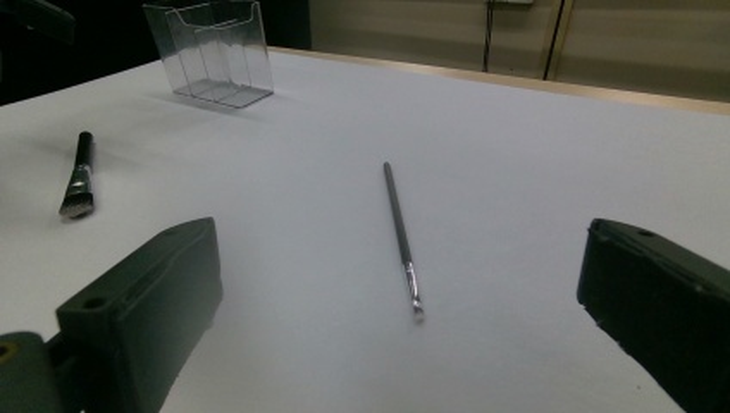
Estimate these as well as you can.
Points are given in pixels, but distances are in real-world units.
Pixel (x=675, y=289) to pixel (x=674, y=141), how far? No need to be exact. 33 cm
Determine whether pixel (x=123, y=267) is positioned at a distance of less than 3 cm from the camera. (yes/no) no
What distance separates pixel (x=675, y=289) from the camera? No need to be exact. 6 cm
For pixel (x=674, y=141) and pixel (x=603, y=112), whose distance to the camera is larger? pixel (x=603, y=112)
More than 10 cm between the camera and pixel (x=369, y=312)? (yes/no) yes
